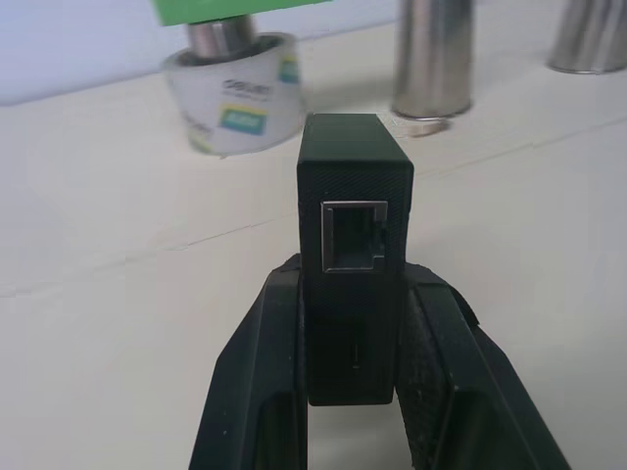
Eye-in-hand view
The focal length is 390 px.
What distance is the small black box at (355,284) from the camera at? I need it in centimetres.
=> 7.6 centimetres or so.
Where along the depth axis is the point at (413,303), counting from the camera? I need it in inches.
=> The point at (413,303) sits about 2.8 inches away.
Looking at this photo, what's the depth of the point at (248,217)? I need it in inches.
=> 8.5 inches from the camera.
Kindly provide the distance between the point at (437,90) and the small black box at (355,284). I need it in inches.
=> 9.6 inches or so.
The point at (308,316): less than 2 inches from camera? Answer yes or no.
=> no
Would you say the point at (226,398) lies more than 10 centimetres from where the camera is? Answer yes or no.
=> no
